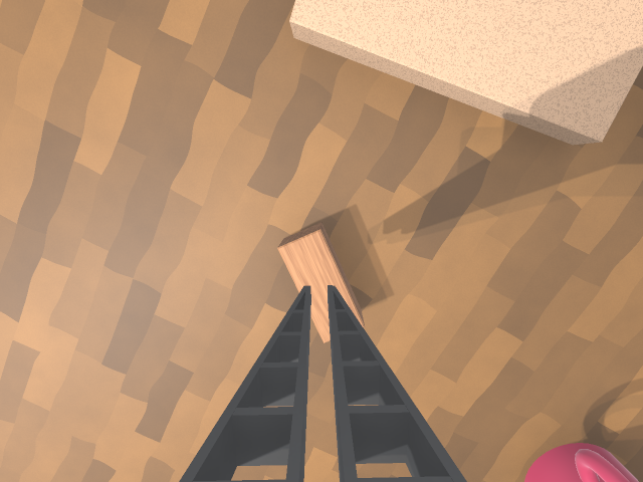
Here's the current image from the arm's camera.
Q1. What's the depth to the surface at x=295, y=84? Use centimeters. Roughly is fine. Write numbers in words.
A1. Eighteen centimetres

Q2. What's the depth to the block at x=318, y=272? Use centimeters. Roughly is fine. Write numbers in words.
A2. Eighteen centimetres

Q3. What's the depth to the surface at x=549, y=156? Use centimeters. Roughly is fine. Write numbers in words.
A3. Nineteen centimetres

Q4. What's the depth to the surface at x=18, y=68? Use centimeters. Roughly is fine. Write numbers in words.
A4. Eighteen centimetres

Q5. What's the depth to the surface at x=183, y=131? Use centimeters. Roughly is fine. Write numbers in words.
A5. Nineteen centimetres

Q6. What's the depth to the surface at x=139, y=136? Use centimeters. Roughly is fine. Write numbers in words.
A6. Nineteen centimetres

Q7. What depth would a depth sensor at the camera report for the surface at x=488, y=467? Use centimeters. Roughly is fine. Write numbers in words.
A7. Twenty-four centimetres

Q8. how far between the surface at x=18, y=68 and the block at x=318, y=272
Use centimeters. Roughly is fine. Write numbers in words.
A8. Twenty-one centimetres

